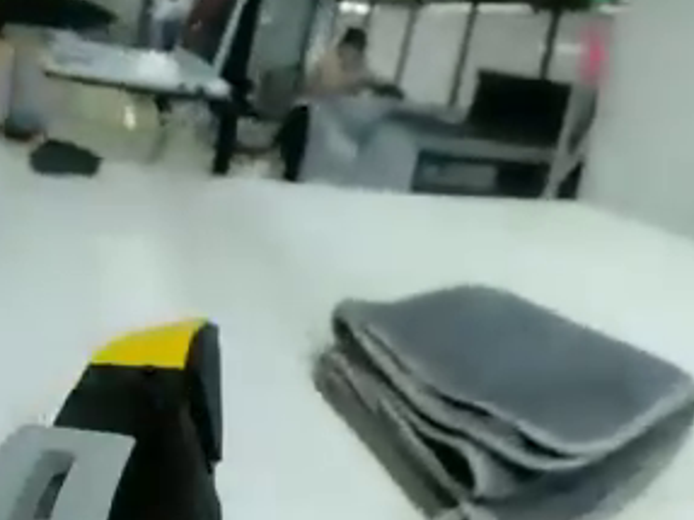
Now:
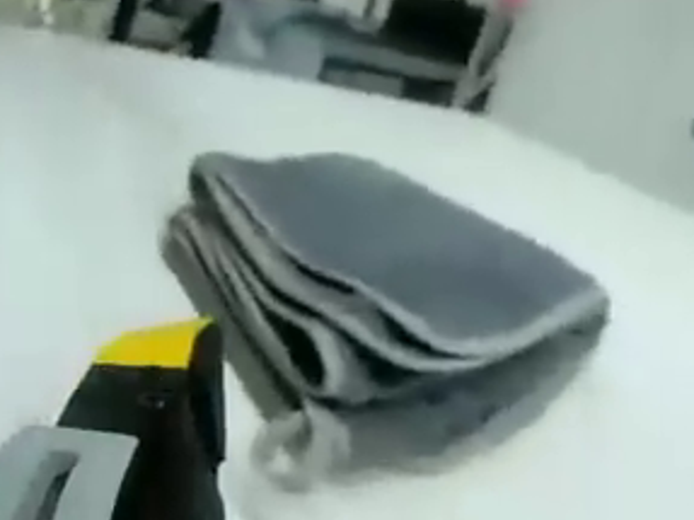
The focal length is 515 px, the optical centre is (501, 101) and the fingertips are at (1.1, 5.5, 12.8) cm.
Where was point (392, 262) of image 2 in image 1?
[516, 383]
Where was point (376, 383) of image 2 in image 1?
[514, 482]
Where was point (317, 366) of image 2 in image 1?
[469, 475]
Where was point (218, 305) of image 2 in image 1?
[376, 430]
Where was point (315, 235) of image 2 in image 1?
[451, 368]
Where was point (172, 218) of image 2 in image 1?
[322, 358]
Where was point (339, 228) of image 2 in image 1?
[470, 359]
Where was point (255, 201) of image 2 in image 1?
[396, 344]
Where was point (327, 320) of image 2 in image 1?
[470, 438]
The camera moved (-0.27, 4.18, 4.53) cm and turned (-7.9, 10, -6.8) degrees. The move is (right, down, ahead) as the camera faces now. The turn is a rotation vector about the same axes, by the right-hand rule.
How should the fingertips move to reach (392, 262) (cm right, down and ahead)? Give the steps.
In image 1: (516, 383)
Lens distortion: too large to triangulate
Estimated depth ≈ 20.8 cm
Right of the camera ≈ -4.7 cm
Down from the camera ≈ 6.9 cm
From the fingertips = (right, down, depth) - fingertips = (-4.7, 6.9, 20.8) - (1.1, 5.5, 12.8) = (-5.8, 1.4, 8.0) cm
Between the fingers? no
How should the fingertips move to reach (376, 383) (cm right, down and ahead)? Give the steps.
In image 1: (514, 482)
Lens distortion: too large to triangulate
Estimated depth ≈ 14.6 cm
Right of the camera ≈ -4.1 cm
Down from the camera ≈ 9.2 cm
From the fingertips = (right, down, depth) - fingertips = (-4.1, 9.2, 14.6) - (1.1, 5.5, 12.8) = (-5.2, 3.7, 1.8) cm
Between the fingers? no
